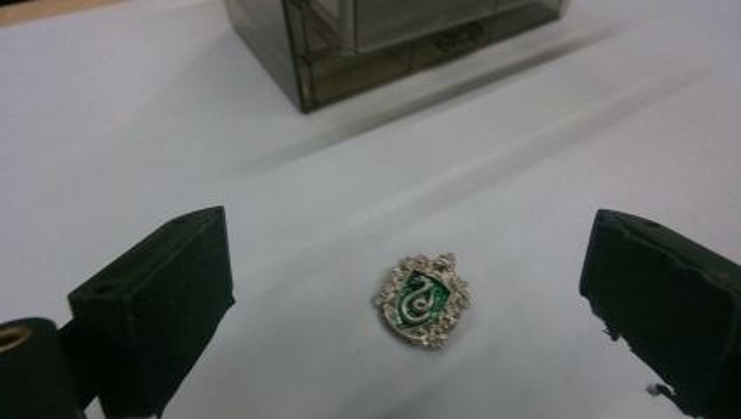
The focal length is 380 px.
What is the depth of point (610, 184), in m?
0.20
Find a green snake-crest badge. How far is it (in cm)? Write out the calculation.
Position in the image: (420, 301)
Edge pixels: (399, 334), (453, 257)
Span in the image = √((453 - 399)² + (334 - 257)²) = 94 px
Actual span ≈ 3.8 cm
Distance from the camera = focal length · actual span / span in the image = 380 · 3.8 / 94 = 15.4 cm
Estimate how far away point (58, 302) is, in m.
0.17
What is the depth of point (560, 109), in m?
0.24
